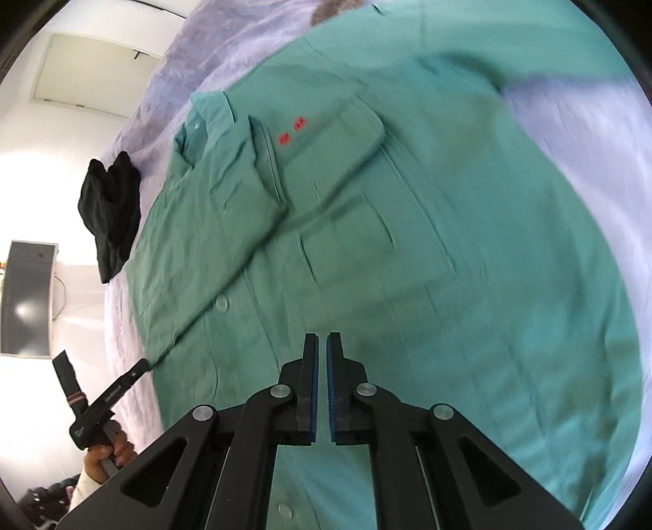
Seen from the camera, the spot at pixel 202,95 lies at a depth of 9 inches.
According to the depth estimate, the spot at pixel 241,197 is 7 inches from the camera.
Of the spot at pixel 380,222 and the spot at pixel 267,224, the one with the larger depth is the spot at pixel 267,224.
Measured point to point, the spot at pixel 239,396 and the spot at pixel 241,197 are 6 inches apart.
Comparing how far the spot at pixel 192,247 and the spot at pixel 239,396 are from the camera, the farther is the spot at pixel 192,247.
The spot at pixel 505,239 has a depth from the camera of 3 inches.
